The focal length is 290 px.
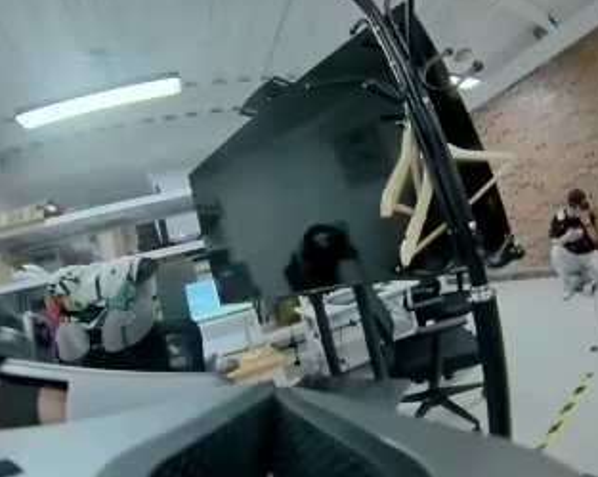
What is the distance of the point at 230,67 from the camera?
2.332 m

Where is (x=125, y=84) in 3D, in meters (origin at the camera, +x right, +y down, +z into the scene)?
(-1.124, -1.011, 1.551)

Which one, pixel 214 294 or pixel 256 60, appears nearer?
pixel 214 294

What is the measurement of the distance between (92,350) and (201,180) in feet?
3.084

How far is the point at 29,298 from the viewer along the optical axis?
78.25 inches

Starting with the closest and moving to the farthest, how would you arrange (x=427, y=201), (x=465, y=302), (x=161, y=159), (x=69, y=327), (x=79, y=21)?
(x=427, y=201) < (x=69, y=327) < (x=79, y=21) < (x=465, y=302) < (x=161, y=159)

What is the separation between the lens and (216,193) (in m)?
1.291

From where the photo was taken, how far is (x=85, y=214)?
1858 mm

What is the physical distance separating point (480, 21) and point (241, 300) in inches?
133.19

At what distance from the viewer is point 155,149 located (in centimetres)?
285.5

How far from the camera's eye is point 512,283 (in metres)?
3.443

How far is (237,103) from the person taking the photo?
2.940 metres

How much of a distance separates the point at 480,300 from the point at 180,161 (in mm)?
3192

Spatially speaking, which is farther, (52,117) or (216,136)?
(216,136)

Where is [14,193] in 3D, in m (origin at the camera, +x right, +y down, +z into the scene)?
(-2.979, -0.456, 2.202)

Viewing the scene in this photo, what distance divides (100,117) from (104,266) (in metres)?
2.491

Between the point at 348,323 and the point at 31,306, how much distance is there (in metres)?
3.287

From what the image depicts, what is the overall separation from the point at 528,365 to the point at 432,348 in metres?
1.068

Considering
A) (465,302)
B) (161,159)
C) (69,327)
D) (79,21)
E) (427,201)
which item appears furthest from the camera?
(161,159)

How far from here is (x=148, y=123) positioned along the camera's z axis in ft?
8.990

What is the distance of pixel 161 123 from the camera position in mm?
2803

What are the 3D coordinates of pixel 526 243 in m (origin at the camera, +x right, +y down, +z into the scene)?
(2.973, 0.081, 3.308)

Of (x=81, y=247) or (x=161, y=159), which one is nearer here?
(x=81, y=247)
